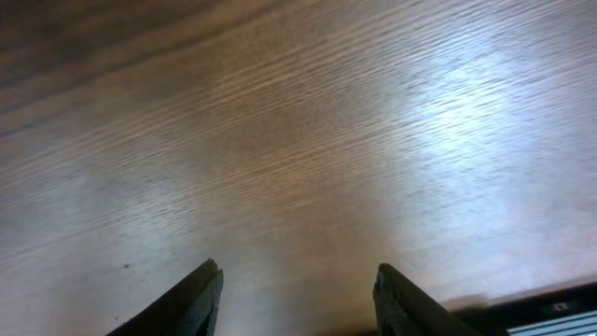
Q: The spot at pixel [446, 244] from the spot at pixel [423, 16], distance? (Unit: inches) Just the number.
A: 6.4
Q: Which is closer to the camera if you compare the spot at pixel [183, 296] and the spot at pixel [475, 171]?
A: spot at pixel [183, 296]
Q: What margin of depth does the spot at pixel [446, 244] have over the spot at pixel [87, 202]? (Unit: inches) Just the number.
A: 1.9
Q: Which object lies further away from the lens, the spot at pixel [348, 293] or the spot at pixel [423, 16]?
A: spot at pixel [348, 293]
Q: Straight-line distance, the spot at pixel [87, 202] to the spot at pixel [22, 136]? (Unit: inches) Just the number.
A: 1.8
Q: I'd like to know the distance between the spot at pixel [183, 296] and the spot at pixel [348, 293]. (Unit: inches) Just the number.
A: 8.2
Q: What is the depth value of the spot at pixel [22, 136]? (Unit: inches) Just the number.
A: 5.6
